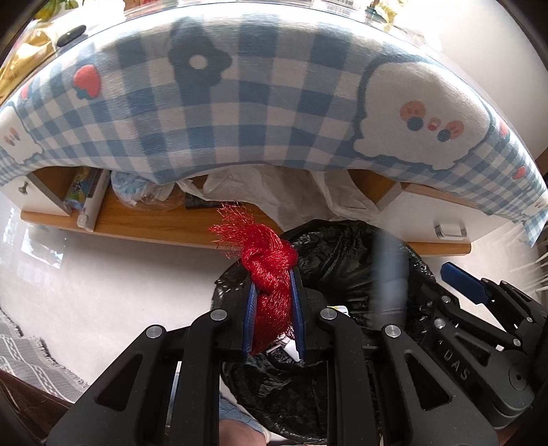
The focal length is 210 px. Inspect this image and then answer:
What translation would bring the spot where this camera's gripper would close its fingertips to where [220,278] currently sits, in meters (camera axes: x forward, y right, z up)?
(0.058, -0.048, -0.015)

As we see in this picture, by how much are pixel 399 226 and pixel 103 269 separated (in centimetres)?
65.5

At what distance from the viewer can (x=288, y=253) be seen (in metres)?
0.12

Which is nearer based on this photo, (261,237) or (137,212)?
(261,237)

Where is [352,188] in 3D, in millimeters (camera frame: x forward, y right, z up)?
(259, 106, 48)

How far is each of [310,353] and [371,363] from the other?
2.7 centimetres

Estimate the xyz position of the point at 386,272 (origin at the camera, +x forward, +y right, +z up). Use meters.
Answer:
(0.272, 0.169, -0.069)

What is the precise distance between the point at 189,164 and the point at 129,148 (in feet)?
0.14

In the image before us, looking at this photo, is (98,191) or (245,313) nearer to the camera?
(245,313)

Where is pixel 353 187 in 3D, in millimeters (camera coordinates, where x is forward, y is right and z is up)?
(259, 108, 49)

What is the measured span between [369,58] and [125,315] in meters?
0.58

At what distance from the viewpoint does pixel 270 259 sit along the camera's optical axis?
0.12 metres

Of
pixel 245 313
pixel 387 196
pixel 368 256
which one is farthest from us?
pixel 368 256

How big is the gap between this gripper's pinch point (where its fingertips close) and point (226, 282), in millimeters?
70

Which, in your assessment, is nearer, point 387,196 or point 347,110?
point 347,110

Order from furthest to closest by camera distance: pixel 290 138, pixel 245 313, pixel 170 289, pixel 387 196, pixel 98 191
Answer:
pixel 170 289 > pixel 98 191 > pixel 387 196 > pixel 290 138 > pixel 245 313

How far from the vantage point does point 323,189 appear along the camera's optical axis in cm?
24.7

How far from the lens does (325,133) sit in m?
0.11

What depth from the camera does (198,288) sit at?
430 millimetres

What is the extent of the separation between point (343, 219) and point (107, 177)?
427 mm

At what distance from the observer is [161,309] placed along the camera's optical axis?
39.9 cm

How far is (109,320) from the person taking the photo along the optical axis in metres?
0.36

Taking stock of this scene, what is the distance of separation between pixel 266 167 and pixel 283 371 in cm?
34.0

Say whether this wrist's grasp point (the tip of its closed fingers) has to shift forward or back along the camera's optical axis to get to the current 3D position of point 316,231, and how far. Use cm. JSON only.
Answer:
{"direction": "forward", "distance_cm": 9.9}

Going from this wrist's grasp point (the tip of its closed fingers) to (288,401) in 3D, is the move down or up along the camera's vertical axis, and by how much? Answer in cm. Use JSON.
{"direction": "down", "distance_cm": 19.6}

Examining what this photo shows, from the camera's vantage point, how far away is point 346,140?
11.0 cm

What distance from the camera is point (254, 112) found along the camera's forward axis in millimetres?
96
